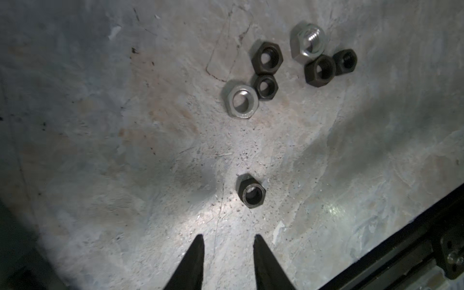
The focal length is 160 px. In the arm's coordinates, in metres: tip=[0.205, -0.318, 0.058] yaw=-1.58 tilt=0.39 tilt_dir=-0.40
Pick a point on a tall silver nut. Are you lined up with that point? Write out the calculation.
Tall silver nut: pixel (308, 41)
Spot straight below the gripper: (218, 203)
Gap right in the image ≈ 0.073 m
Gap up in the image ≈ 0.126 m
Image right, in the arm's axes = (cos(yaw), sin(yaw)) = (cos(-1.58), sin(-1.58)) = (-0.009, -1.000)
Image up, in the arm's axes = (-sin(yaw), cos(yaw)) = (1.000, -0.009)
Move = gap right × image right + gap up × image up = 0.073 × (-0.009, -1.000) + 0.126 × (1.000, -0.009) = (0.125, -0.074) m
New position = tip + move = (0.205, -0.318) + (0.125, -0.074) = (0.330, -0.392) m
Distance to move = √(0.125² + (-0.074)²) = 0.145 m
Lined up (within 0.02 m)? 0.145 ≥ 0.02, so no
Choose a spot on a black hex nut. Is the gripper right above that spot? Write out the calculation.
Black hex nut: pixel (345, 57)
Spot straight below the gripper: (218, 203)
Gap right in the image ≈ 0.110 m
Gap up in the image ≈ 0.117 m
Image right, in the arm's axes = (cos(yaw), sin(yaw)) = (cos(-1.58), sin(-1.58)) = (-0.009, -1.000)
Image up, in the arm's axes = (-sin(yaw), cos(yaw)) = (1.000, -0.009)
Move = gap right × image right + gap up × image up = 0.110 × (-0.009, -1.000) + 0.117 × (1.000, -0.009) = (0.116, -0.111) m
New position = tip + move = (0.205, -0.318) + (0.116, -0.111) = (0.321, -0.429) m
Distance to move = √(0.116² + (-0.111)²) = 0.161 m
Lined up (within 0.02 m)? 0.161 ≥ 0.02, so no
